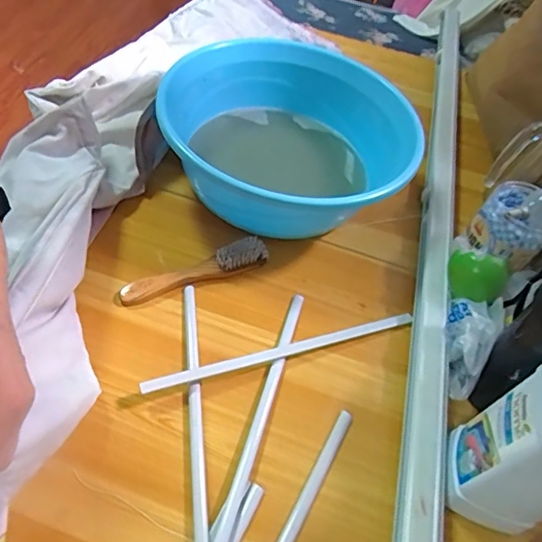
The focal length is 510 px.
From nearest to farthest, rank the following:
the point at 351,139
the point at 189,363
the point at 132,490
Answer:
the point at 132,490
the point at 189,363
the point at 351,139

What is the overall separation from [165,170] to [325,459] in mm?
429

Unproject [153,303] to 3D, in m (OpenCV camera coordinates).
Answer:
(-0.143, 0.038, 0.610)

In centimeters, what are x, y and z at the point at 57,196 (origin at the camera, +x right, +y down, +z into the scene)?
(-25.1, -8.7, 57.2)

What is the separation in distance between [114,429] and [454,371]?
380 millimetres

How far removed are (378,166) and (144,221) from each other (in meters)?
0.353

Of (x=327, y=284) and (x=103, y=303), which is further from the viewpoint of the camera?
(x=327, y=284)

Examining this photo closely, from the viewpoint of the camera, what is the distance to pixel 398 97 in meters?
0.735

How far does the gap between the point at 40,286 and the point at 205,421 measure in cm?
21.9

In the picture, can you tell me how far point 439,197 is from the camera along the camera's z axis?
762 millimetres

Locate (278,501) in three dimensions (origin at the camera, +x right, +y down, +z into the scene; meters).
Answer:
(0.005, 0.219, 0.512)

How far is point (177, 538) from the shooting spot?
47.5 cm

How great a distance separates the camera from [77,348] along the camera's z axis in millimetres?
521

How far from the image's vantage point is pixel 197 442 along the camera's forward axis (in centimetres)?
52.7

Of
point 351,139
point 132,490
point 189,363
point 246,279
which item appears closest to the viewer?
point 132,490

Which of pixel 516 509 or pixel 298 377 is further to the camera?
pixel 298 377

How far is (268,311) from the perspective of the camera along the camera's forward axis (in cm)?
63.8

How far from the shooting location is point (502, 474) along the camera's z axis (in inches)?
18.53

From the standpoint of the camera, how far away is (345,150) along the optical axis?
0.814 meters

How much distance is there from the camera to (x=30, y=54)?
5.735 ft

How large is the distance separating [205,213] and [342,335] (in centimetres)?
24.3

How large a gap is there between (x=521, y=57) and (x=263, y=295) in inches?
21.79

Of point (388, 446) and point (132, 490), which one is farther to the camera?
point (388, 446)
